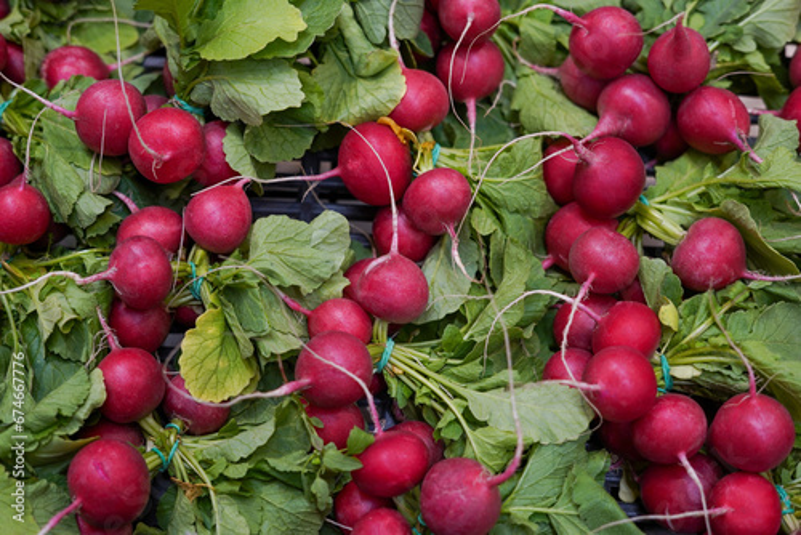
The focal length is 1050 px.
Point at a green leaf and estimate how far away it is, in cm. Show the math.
Location: (249, 88)
Edge pixels: (191, 95), (301, 87)
Size in pixels = √((301 - 191)² + (95 - 87)²) = 110 px
Real size ≈ 4.5 cm
Depth = focal length × real size / size in pixels = 1050 × 4.5 / 110 = 43.0 cm
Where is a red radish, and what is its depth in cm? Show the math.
Location: (715, 122)
Edge pixels: (683, 100), (761, 160)
Size in pixels = √((761 - 683)² + (160 - 100)²) = 98 px
Real size ≈ 4.3 cm
Depth = focal length × real size / size in pixels = 1050 × 4.3 / 98 = 46.1 cm
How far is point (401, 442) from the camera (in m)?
0.398
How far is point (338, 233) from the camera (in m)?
0.429
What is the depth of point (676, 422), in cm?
40.2
